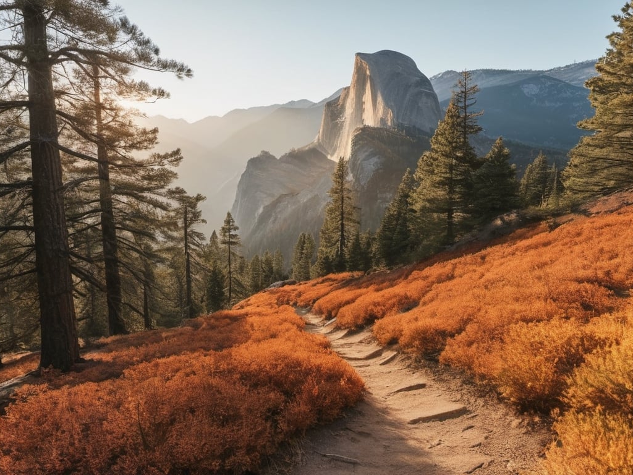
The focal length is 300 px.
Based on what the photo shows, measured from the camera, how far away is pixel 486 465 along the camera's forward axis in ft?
12.0

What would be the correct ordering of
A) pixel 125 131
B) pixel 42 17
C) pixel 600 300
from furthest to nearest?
pixel 125 131
pixel 42 17
pixel 600 300

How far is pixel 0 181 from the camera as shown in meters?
8.69

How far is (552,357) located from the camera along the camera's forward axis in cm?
455

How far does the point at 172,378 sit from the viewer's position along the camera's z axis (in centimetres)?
592

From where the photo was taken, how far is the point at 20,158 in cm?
899

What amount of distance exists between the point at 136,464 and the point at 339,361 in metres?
4.13

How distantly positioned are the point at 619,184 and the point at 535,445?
26598 mm

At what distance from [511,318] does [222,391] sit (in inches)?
240

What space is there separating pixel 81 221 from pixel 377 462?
14919mm

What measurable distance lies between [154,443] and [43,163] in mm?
8236

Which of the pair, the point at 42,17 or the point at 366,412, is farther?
the point at 42,17

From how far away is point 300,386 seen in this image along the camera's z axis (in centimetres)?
532

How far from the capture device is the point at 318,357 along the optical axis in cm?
651

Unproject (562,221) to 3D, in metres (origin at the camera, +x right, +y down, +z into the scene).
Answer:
(13.20, -0.88, 15.79)

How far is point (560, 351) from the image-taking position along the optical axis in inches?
181

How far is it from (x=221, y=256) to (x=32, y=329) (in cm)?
2966

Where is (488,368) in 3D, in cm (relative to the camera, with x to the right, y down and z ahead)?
(316, 239, 543)

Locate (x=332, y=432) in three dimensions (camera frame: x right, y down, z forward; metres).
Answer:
(0.27, 3.21, 4.93)

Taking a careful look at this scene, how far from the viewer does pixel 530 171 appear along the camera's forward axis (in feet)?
204

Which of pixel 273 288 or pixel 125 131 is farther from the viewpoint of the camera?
pixel 273 288

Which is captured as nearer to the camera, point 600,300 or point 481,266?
point 600,300

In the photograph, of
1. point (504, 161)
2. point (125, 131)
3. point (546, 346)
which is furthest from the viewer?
point (504, 161)
